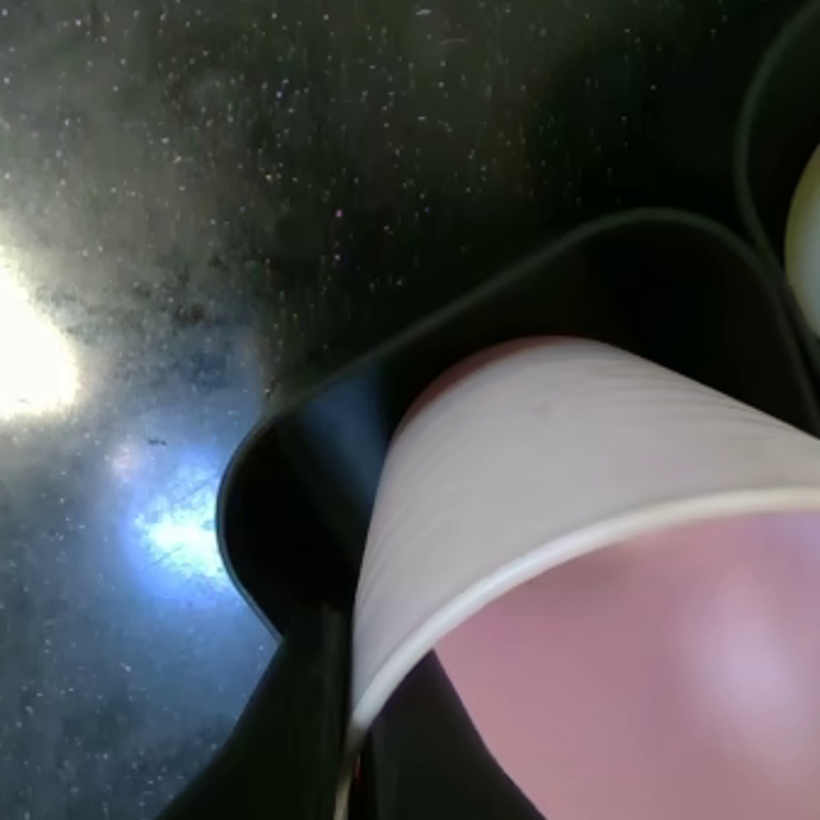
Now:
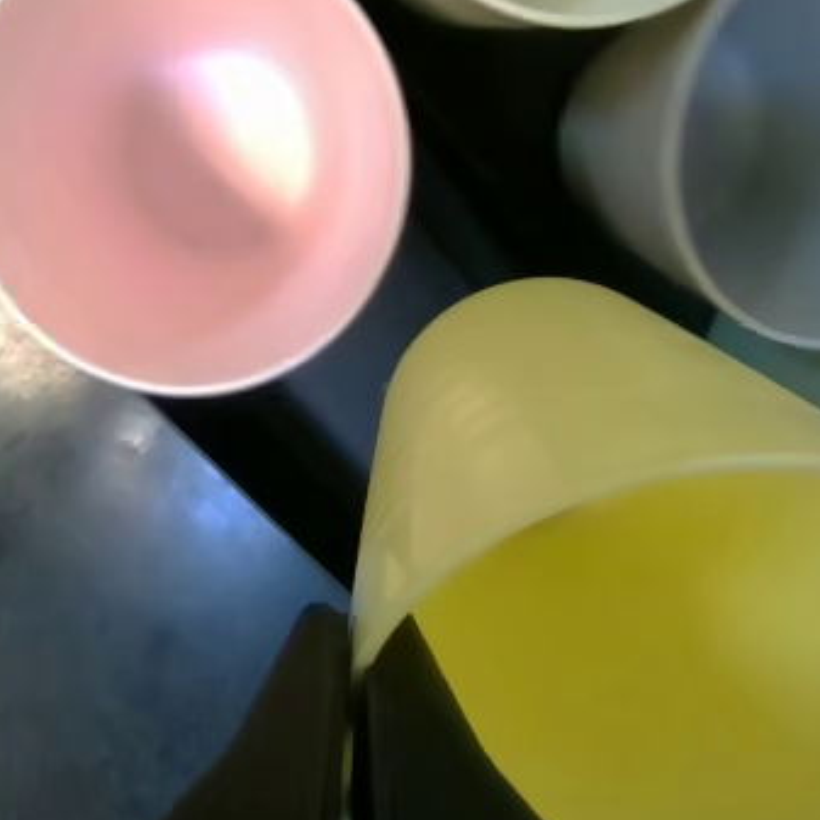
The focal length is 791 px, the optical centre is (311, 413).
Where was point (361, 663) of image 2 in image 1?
on the gripper
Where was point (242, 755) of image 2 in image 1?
on the gripper
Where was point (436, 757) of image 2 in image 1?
on the gripper
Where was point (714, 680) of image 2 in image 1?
out of view
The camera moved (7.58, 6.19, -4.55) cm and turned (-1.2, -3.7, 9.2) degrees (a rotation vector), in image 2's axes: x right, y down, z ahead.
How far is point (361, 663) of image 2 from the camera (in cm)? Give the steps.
Same point in image 1: it moves with the camera, so can't triangulate
Estimated depth ≈ 7.8 cm
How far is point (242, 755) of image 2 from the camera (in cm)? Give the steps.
Same point in image 1: it moves with the camera, so can't triangulate
Estimated depth ≈ 6.7 cm
